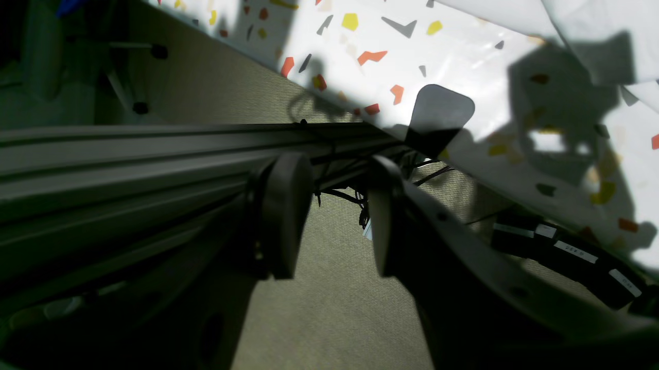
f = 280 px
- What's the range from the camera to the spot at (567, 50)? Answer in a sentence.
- Relative to the camera, the spot at (567, 50) sits at a depth of 15.3 centimeters.
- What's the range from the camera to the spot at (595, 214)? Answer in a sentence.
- Relative to the camera, the spot at (595, 214) sits at a depth of 15.9 centimeters.
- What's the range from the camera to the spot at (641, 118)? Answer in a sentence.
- Relative to the camera, the spot at (641, 118) sits at a depth of 14.4 centimeters.
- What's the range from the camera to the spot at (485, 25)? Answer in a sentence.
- Relative to the camera, the spot at (485, 25) sits at a depth of 17.0 centimeters.
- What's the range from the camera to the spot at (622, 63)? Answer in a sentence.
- Relative to the camera, the spot at (622, 63) sits at a depth of 14.1 centimeters.
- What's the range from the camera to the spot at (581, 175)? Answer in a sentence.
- Relative to the camera, the spot at (581, 175) sits at a depth of 15.9 centimeters.
